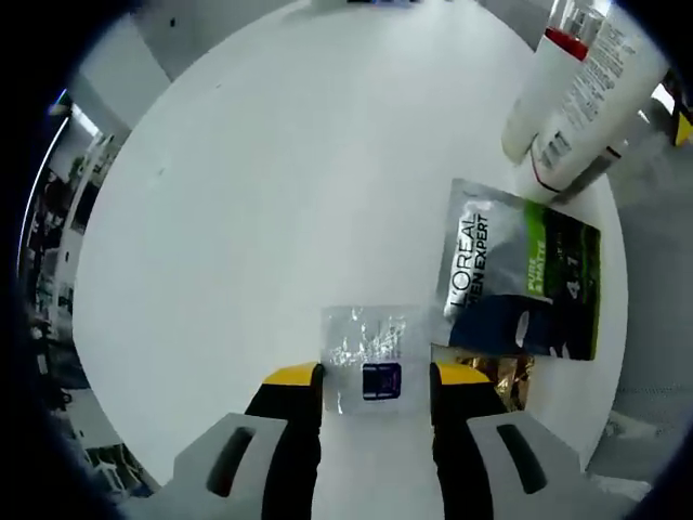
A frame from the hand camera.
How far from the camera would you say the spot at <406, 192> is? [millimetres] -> Roughly 155 mm
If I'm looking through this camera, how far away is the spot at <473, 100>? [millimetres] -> Roughly 178 mm
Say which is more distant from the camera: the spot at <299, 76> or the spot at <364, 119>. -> The spot at <299, 76>
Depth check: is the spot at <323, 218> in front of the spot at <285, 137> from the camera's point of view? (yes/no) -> Yes
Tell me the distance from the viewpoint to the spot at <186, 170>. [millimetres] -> Roughly 190 mm
